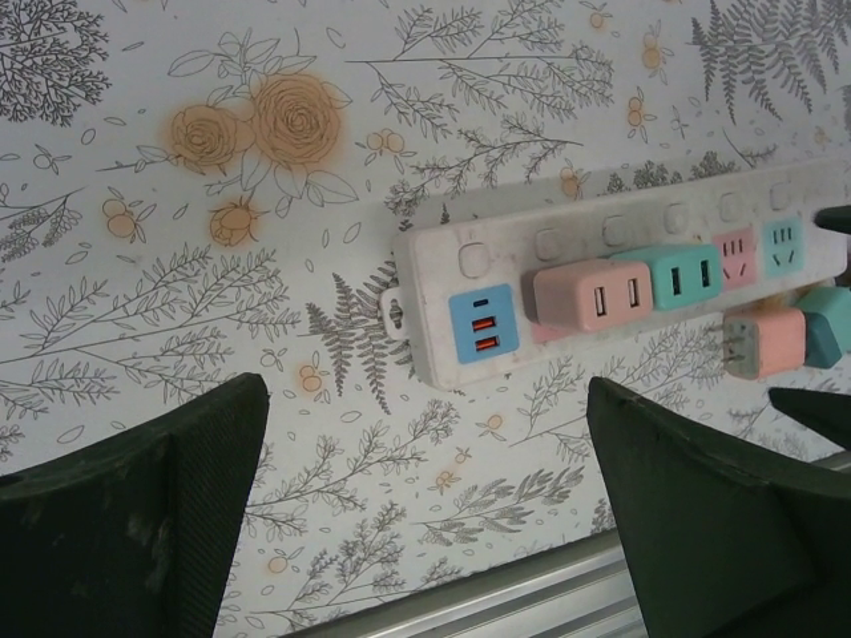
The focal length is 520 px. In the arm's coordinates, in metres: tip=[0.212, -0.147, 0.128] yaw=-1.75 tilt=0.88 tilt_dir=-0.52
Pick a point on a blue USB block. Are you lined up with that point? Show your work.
Blue USB block: pixel (483, 313)
Spot straight below the gripper: (338, 345)
Offset right in the image: about 0.064 m
Offset up in the image: about 0.016 m
Image right, in the arm's axes = (cos(yaw), sin(yaw)) = (cos(-1.75), sin(-1.75)) = (-0.178, -0.984)
Image up, in the arm's axes = (-sin(yaw), cos(yaw)) = (0.984, -0.178)
Move = offset right * image right + offset up * image up = 0.064 * (-0.178, -0.984) + 0.016 * (0.984, -0.178) = (0.004, -0.066) m
New position = tip + move = (0.212, -0.147) + (0.004, -0.066) = (0.216, -0.213) m
Distance to move = sqrt(0.004^2 + (-0.066)^2) = 0.066 m
Lined up (within 0.02 m)? 0.066 >= 0.02, so no
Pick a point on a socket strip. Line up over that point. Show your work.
Socket strip: pixel (450, 259)
Spot straight below the gripper: (338, 345)
Offset right in the image: about 0.046 m
Offset up in the image: about 0.041 m
Image right, in the arm's axes = (cos(yaw), sin(yaw)) = (cos(-1.75), sin(-1.75)) = (-0.178, -0.984)
Image up, in the arm's axes = (-sin(yaw), cos(yaw)) = (0.984, -0.178)
Move = offset right * image right + offset up * image up = 0.046 * (-0.178, -0.984) + 0.041 * (0.984, -0.178) = (0.032, -0.053) m
New position = tip + move = (0.212, -0.147) + (0.032, -0.053) = (0.244, -0.200) m
Distance to move = sqrt(0.032^2 + (-0.053)^2) = 0.062 m
Lined up before moving (within 0.02 m)? 0.062 >= 0.02, so no
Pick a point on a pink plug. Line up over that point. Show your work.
Pink plug: pixel (592, 295)
Spot straight below the gripper: (338, 345)
Offset right in the image: about 0.091 m
Offset up in the image: about 0.025 m
Image right, in the arm's axes = (cos(yaw), sin(yaw)) = (cos(-1.75), sin(-1.75)) = (-0.178, -0.984)
Image up, in the arm's axes = (-sin(yaw), cos(yaw)) = (0.984, -0.178)
Move = offset right * image right + offset up * image up = 0.091 * (-0.178, -0.984) + 0.025 * (0.984, -0.178) = (0.008, -0.094) m
New position = tip + move = (0.212, -0.147) + (0.008, -0.094) = (0.220, -0.241) m
Distance to move = sqrt(0.008^2 + (-0.094)^2) = 0.094 m
Lined up before moving (within 0.02 m)? 0.094 >= 0.02, so no
